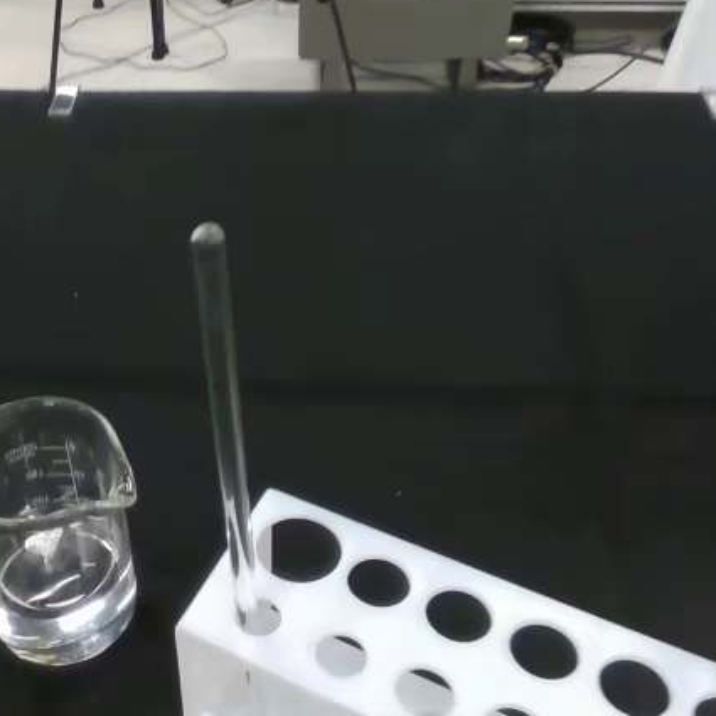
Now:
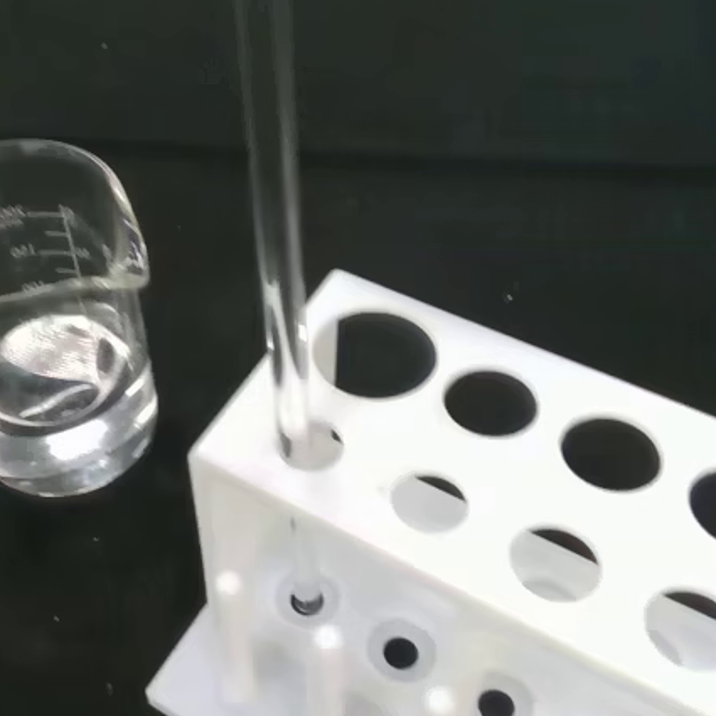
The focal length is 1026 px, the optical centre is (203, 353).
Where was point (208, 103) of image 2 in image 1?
[162, 340]
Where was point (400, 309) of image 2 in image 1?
[315, 516]
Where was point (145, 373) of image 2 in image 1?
[129, 565]
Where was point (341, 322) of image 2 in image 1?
[274, 526]
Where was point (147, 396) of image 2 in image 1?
[130, 583]
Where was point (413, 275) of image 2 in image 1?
[327, 477]
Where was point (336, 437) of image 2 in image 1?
[275, 610]
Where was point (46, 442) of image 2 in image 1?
[53, 622]
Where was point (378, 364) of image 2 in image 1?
[304, 549]
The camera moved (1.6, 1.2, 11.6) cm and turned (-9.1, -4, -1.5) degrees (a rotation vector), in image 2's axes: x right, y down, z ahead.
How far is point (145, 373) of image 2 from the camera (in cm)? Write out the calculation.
In image 1: (129, 565)
Lens distortion: small
Without the rotation = (129, 565) rotated by (9.1, 4, 1.5) degrees = (198, 398)
Parallax in x = 198 − 145 = 53 px
Pixels from centre = 198 − 203 = -5 px
Depth = (focal length × move right − pixels from centre × move ahead) / parallax = (1026 × 1.6 − (-5) × 11.6) / 53 = (1641.6 − (-58)) / 53 = 1699.6 / 53 = 32.1 cm
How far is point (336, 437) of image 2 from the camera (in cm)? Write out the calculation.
In image 1: (275, 610)
Lens distortion: small
Without the rotation = (275, 610) rotated by (9.1, 4, 1.5) degrees = (340, 446)
Parallax in y = 446 − 437 = 9 px, too small to triangulate
Estimated depth ≈ 24.4 cm
